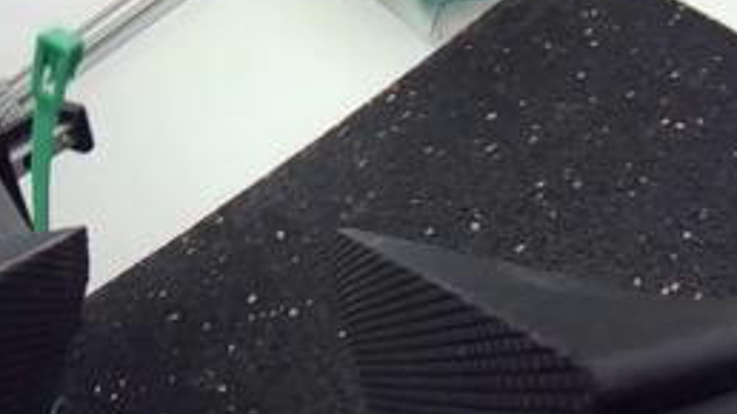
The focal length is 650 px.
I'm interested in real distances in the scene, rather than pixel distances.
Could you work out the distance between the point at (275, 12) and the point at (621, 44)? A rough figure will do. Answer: 37 cm
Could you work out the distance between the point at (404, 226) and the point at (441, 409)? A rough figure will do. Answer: 37 cm
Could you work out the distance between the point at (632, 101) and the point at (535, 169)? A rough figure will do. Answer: 9 cm
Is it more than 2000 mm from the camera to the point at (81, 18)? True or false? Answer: false
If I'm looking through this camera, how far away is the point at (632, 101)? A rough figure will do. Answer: 44 cm
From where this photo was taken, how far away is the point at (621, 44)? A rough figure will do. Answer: 47 cm
